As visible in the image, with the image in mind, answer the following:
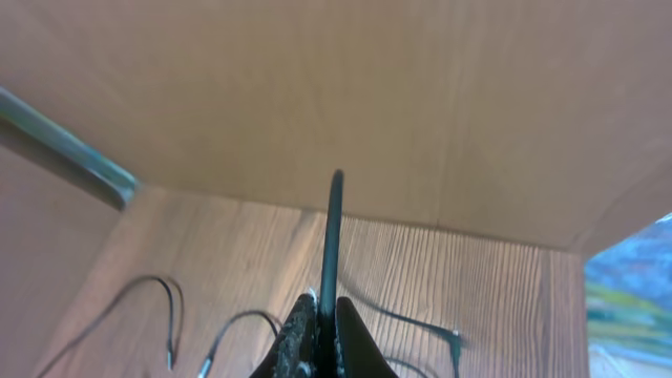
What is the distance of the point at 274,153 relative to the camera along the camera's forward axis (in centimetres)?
43.4

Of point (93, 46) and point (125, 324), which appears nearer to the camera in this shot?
point (93, 46)

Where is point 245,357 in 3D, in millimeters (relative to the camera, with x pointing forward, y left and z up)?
(498, 129, -251)

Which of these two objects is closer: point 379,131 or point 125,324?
point 379,131

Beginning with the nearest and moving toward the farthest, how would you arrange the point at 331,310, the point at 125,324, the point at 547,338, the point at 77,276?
the point at 331,310, the point at 547,338, the point at 125,324, the point at 77,276

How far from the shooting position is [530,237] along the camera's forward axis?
45.8 cm

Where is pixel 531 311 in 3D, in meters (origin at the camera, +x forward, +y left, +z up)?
(0.447, -0.263, -0.164)

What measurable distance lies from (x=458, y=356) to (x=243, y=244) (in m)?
0.37

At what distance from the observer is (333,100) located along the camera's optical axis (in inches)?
12.19

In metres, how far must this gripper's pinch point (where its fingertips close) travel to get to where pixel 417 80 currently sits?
0.22

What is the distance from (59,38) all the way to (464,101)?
1.261 feet

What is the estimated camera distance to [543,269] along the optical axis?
46.7 cm

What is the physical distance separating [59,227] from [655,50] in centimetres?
77.0

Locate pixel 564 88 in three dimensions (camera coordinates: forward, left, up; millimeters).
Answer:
(235, -161, 69)

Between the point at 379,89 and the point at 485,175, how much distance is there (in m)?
0.16

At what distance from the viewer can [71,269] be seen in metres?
0.60

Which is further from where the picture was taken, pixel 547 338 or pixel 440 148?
pixel 547 338

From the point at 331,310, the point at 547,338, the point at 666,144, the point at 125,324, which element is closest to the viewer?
the point at 331,310

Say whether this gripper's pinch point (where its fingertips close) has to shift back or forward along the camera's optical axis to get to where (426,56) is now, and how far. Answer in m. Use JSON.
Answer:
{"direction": "forward", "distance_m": 0.145}

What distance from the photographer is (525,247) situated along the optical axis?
48.6cm

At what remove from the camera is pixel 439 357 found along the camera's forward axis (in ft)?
1.46

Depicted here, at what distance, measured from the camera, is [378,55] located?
0.822ft

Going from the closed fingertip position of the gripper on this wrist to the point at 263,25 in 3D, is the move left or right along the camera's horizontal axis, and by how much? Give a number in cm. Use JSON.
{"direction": "left", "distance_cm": 5.2}

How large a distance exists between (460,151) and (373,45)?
5.68 inches

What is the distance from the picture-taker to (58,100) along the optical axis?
45.8cm

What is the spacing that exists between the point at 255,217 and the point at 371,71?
0.40 m

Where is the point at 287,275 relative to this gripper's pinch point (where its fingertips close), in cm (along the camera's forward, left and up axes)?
(44.9, 7.3, -10.6)
